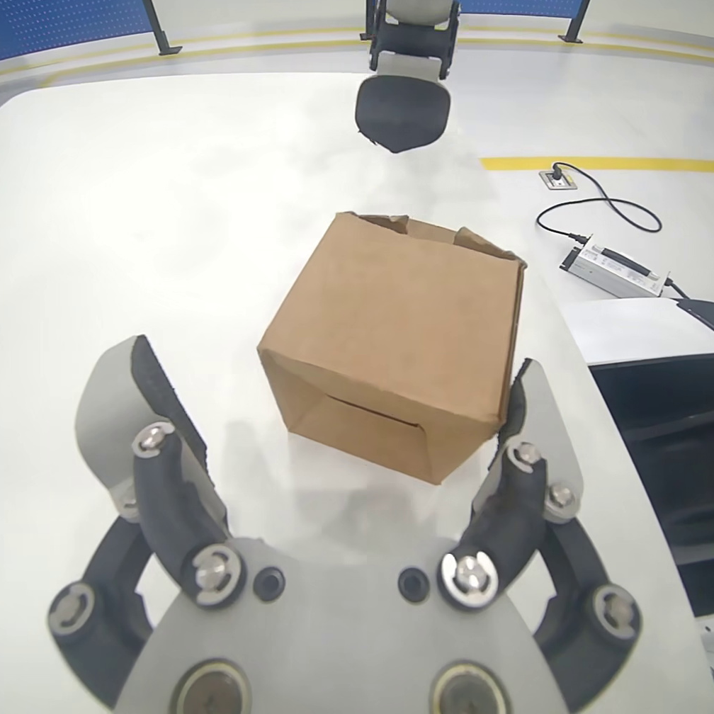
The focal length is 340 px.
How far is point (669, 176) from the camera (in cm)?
134.9
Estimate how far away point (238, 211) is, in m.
0.28
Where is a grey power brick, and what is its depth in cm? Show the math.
Pixel: (610, 269)
Edge pixels: (605, 290), (623, 254)
Size in pixels = sqrt((623 - 605)**2 + (290 - 254)**2) = 40 px
Actual size ~ 12.3 cm
Distance = focal length * actual size / size in pixels = 340 * 12.3 / 40 = 104.5 cm
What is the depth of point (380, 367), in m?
0.11
